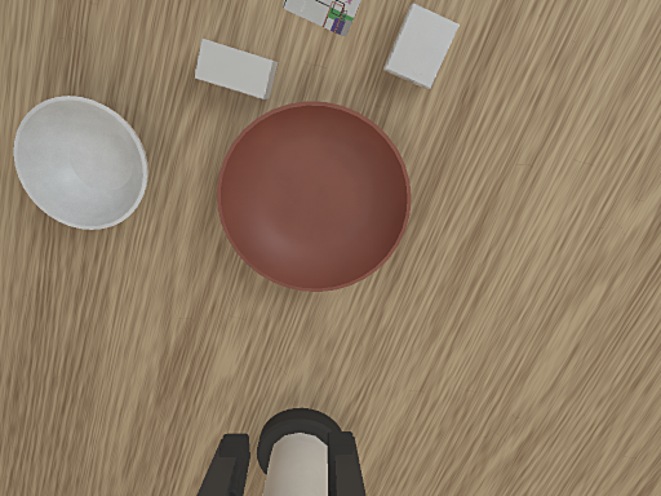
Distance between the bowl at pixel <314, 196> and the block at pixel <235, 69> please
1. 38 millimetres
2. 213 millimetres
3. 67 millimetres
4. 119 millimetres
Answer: 4
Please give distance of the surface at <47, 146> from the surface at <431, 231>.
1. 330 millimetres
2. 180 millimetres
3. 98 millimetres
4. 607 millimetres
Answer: 1
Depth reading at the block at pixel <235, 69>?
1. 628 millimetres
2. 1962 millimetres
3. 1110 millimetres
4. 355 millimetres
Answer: 4
